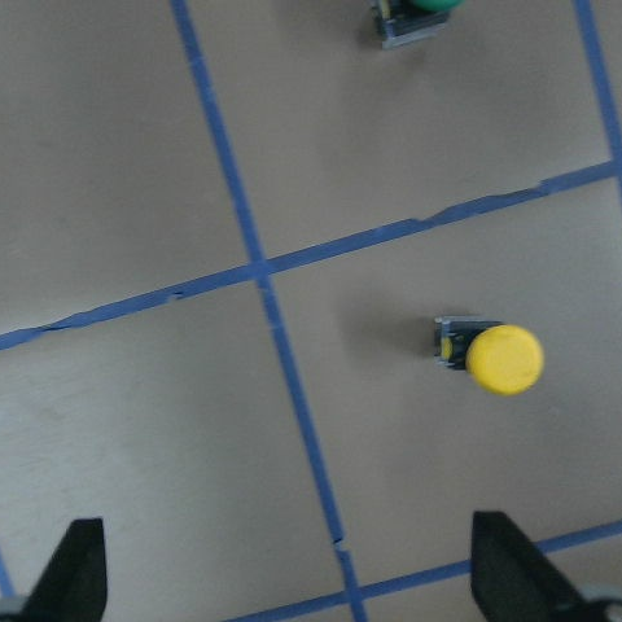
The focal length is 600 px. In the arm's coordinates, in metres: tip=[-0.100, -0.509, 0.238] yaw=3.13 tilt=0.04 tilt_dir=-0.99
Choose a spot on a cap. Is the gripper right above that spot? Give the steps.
Cap: at (506, 362)
Spot straight below the gripper: (268, 370)
Offset right in the picture ≈ 0.126 m
Offset up in the picture ≈ 0.016 m
Picture right, in the arm's axes = (cos(yaw), sin(yaw)) = (cos(3.13), sin(3.13)) = (-1.000, 0.012)
Picture up, in the arm's axes = (-sin(yaw), cos(yaw)) = (-0.012, -1.000)
Move = offset right × picture right + offset up × picture up = 0.126 × (-1.000, 0.012) + 0.016 × (-0.012, -1.000) = (-0.126, -0.014) m
Goal = tip + move = (-0.100, -0.509) + (-0.126, -0.014) = (-0.226, -0.523) m
Distance to move = √((-0.126)² + (-0.014)²) = 0.127 m
Lined up (within 0.02 m)? 0.127 ≥ 0.02, so no
